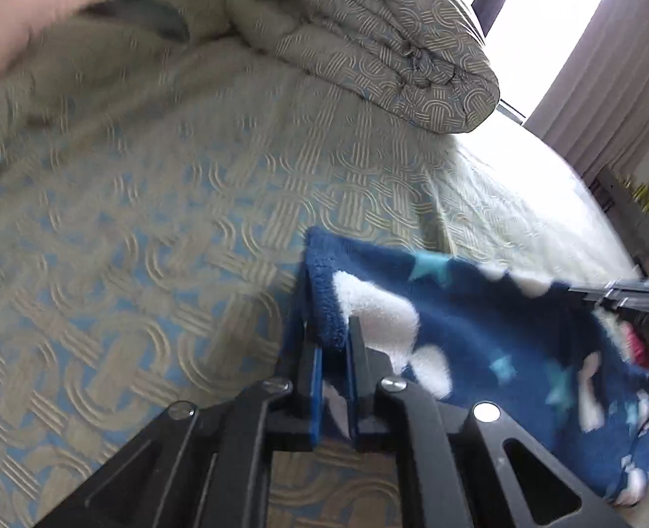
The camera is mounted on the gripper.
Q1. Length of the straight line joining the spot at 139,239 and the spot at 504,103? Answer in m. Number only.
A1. 2.500

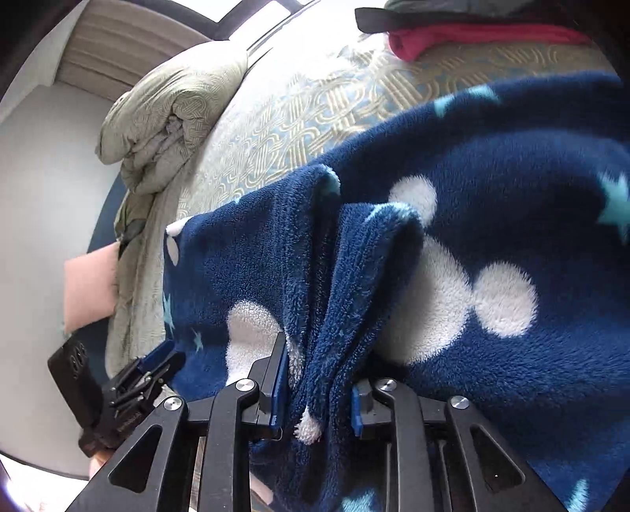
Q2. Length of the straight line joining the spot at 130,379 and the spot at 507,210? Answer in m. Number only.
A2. 0.348

